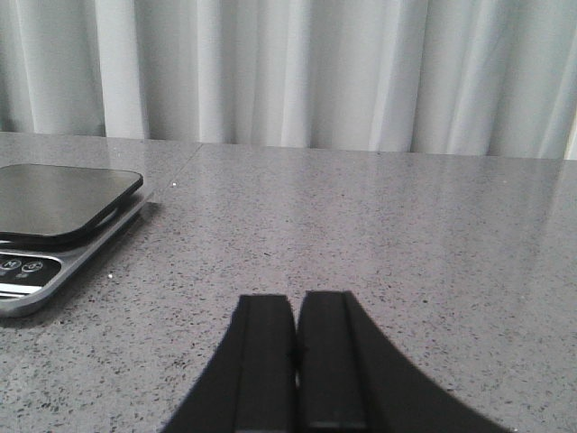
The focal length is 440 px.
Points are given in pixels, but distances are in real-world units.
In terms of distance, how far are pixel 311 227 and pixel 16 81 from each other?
1.878ft

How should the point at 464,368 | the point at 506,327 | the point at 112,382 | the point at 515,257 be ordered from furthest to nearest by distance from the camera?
the point at 515,257 > the point at 506,327 > the point at 464,368 > the point at 112,382

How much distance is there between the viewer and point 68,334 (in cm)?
26.0

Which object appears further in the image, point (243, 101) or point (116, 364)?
point (243, 101)

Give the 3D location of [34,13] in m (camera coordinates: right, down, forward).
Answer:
(-0.360, -0.275, 0.642)

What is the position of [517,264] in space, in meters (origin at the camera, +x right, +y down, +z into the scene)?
(0.189, 0.048, 0.366)

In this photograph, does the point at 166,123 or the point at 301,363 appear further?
the point at 166,123

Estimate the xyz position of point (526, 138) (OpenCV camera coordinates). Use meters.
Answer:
(0.380, -0.107, 0.708)

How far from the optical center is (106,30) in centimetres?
65.1

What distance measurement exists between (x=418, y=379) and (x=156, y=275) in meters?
0.277

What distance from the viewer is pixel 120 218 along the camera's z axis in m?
0.363

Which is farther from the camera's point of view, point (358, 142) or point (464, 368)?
point (358, 142)

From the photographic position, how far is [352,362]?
83 mm

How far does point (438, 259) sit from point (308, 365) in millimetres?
312

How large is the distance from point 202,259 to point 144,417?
153mm

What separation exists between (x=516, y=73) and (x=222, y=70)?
44.3 centimetres

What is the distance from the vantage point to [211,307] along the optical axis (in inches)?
11.48

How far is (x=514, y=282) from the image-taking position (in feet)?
1.112

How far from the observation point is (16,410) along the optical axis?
0.208 meters

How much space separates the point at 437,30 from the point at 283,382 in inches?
27.00

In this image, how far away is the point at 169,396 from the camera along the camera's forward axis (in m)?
0.220

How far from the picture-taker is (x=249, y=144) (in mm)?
720

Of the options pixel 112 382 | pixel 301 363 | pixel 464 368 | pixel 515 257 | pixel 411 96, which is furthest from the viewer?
pixel 411 96
